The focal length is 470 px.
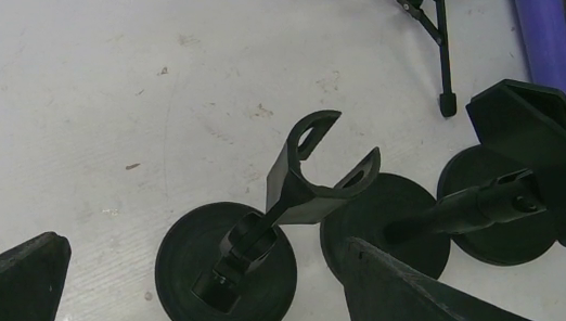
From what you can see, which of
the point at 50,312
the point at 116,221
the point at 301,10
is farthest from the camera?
the point at 301,10

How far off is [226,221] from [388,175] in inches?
5.92

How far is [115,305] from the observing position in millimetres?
355

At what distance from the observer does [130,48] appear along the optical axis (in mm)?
421

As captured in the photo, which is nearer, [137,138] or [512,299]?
[137,138]

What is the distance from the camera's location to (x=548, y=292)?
433 mm

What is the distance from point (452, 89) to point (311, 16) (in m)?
0.15

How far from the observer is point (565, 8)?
0.52 metres

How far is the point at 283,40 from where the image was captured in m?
0.45

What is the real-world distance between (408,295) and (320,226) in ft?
1.02

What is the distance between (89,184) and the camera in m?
0.38

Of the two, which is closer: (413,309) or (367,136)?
(413,309)

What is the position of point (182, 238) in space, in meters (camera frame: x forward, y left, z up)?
(0.371, 0.081, -0.063)

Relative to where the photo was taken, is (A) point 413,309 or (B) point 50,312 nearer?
(A) point 413,309

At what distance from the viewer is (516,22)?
0.51 m

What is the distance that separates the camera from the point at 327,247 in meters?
0.40

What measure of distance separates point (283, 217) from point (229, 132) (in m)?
0.22

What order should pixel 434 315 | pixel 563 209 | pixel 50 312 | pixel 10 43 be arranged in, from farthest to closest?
pixel 10 43 > pixel 563 209 > pixel 50 312 > pixel 434 315

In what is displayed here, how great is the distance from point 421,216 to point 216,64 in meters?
0.22

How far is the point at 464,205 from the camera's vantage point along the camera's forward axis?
28.3 cm

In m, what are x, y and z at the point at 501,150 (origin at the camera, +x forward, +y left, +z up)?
(0.222, -0.096, 0.004)

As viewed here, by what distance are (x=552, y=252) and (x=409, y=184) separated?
143 millimetres

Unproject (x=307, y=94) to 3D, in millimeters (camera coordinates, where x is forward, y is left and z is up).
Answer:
(443, -21, 59)
